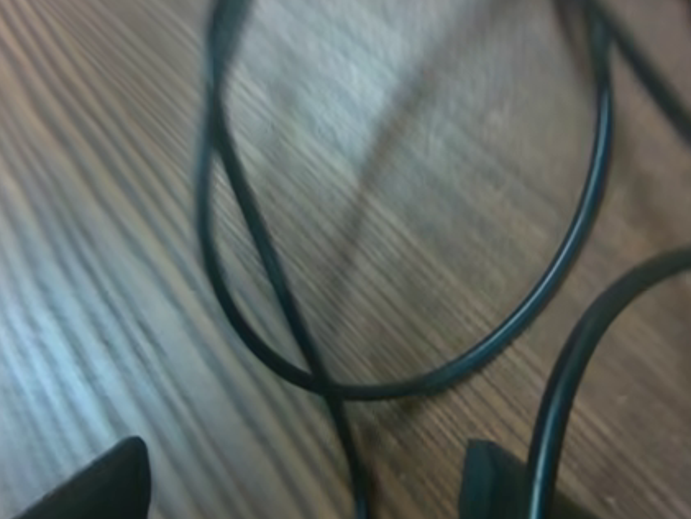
how far away is the spot at pixel (18,202) from the camera in this shot
Answer in a sentence.
The estimated depth of the spot at pixel (18,202) from the camera is 160 mm.
Tell me the distance from the viewpoint to the spot at pixel (580,214). Answer in a sentence.
From where the picture was taken, the spot at pixel (580,214) is about 125 mm away.
Which is closer to where the photo was taken from, the spot at pixel (114,5) or the spot at pixel (677,64)? Answer in a sentence.
Between the spot at pixel (114,5) and the spot at pixel (677,64), the lens is nearest to the spot at pixel (677,64).
Distance of the spot at pixel (586,403) relative to the spot at pixel (114,229)? Answer in a sentence.
The spot at pixel (114,229) and the spot at pixel (586,403) sit about 129 mm from each other.
How far away from the viewer does the spot at pixel (114,229) sit? Answer in a sentence.
The z-distance from the camera to the spot at pixel (114,229) is 150 mm.
Give me the depth of the spot at pixel (586,403). Answer in a sentence.
The camera's distance to the spot at pixel (586,403) comes out to 116 mm.
How far into the scene is the spot at pixel (537,372), counting from the camera? Answer in a sentence.
The distance from the camera to the spot at pixel (537,372) is 119 mm.
If you measured straight from the spot at pixel (580,214) to the spot at pixel (537,372) with a ruler, what would you get? Answer in a sentence.
The segment joining the spot at pixel (580,214) and the spot at pixel (537,372) has a length of 37 mm.
